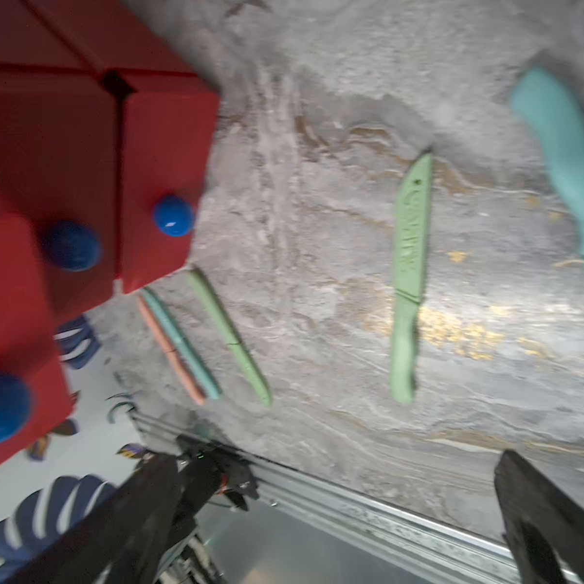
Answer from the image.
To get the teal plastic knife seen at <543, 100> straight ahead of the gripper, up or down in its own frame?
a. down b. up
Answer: b.
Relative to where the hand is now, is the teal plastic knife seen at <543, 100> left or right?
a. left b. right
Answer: b.
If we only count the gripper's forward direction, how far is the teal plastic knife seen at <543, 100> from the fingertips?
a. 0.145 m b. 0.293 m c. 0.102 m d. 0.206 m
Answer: c.
